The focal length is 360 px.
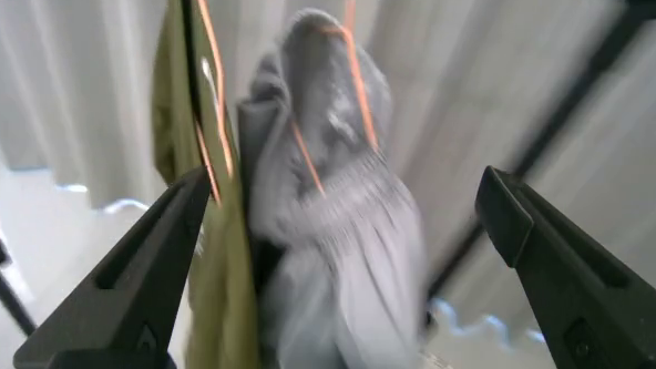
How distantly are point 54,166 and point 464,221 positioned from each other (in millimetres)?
1498

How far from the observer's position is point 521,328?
54.86 inches

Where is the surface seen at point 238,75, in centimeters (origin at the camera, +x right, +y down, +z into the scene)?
(-24.0, -29.2, 94.8)

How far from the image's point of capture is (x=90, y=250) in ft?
3.951

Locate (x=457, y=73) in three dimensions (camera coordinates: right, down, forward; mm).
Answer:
(302, -260, 841)

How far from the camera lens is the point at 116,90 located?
1.092 meters

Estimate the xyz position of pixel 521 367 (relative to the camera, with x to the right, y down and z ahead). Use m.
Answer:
(0.706, 0.669, 1.300)

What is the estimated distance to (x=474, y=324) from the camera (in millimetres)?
1357

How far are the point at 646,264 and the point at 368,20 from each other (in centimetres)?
112.7

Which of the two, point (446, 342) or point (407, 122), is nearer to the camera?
point (407, 122)

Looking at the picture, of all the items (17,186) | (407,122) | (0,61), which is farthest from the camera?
(17,186)

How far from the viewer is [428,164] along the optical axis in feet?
3.333

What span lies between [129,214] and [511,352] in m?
1.551

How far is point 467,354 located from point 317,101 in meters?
1.247

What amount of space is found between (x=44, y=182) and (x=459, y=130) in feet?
5.032

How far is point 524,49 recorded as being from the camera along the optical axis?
0.796 meters

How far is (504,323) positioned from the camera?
1.375 meters

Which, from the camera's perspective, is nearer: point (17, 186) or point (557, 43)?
point (557, 43)

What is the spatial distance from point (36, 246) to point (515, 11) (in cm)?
155.5

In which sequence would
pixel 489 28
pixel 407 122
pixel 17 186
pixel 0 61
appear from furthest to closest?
pixel 17 186 > pixel 0 61 > pixel 407 122 > pixel 489 28

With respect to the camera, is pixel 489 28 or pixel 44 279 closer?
pixel 489 28

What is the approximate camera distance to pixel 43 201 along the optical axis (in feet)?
4.266

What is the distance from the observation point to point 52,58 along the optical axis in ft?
3.297
